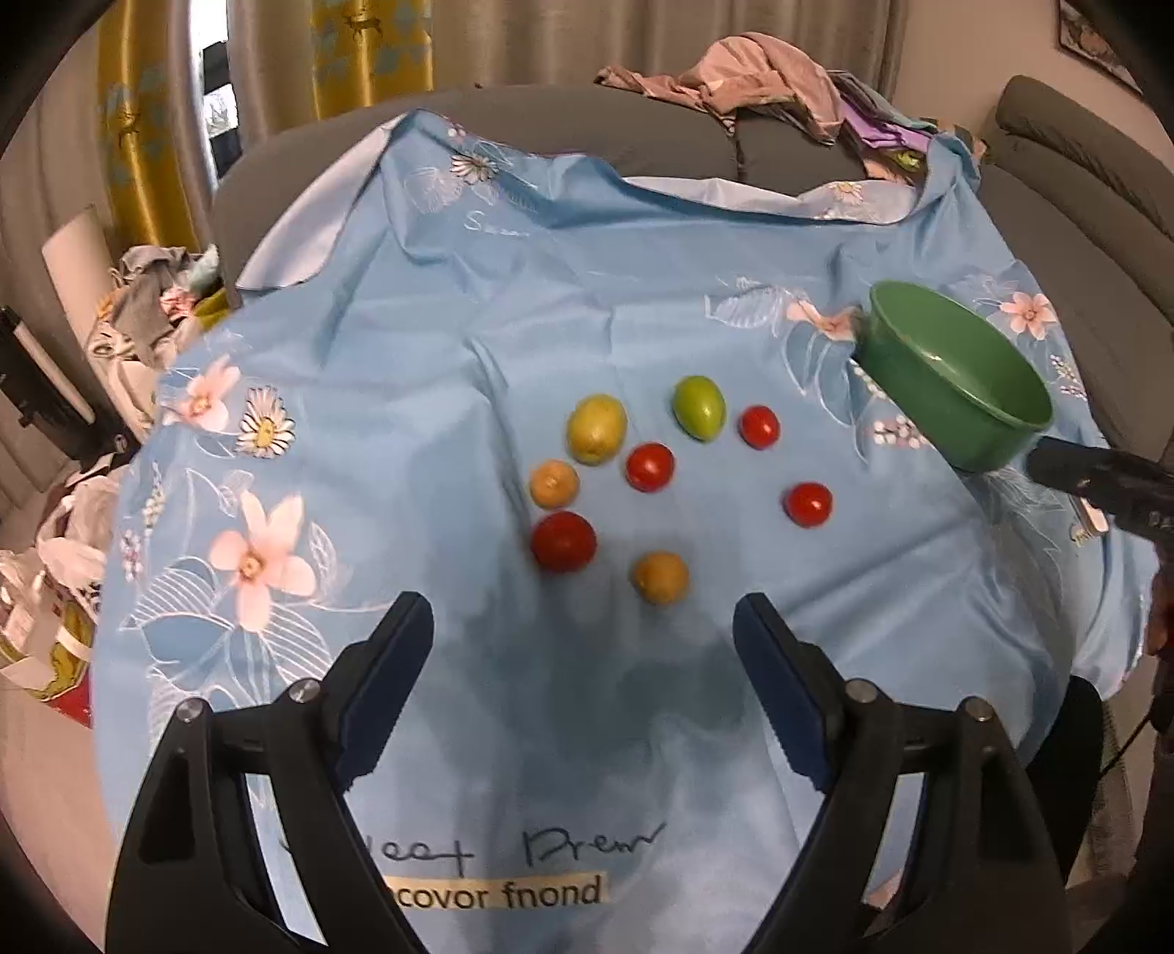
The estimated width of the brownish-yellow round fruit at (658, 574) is 2.7 centimetres.
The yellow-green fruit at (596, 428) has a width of 3.4 centimetres.
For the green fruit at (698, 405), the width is 3.4 centimetres.
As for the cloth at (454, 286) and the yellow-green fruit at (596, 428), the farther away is the cloth.
